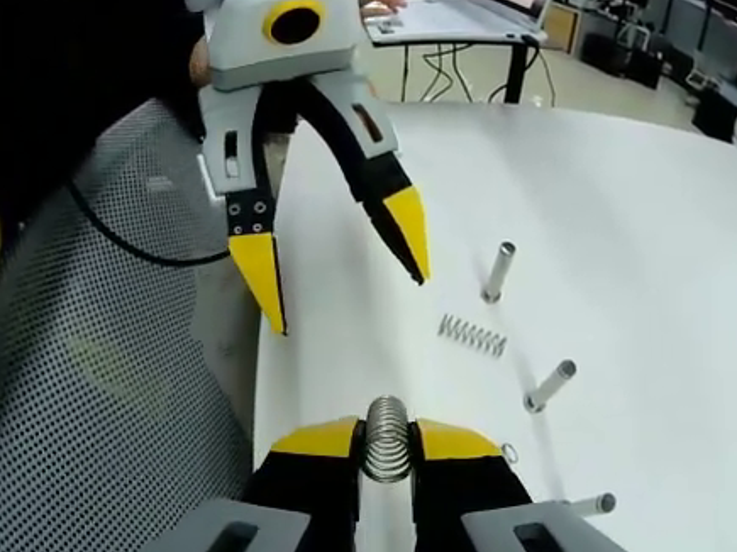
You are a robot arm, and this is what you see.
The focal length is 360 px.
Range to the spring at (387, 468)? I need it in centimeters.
10.0
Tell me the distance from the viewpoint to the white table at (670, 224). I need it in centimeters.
34.5
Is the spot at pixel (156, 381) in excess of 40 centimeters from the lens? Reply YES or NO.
NO
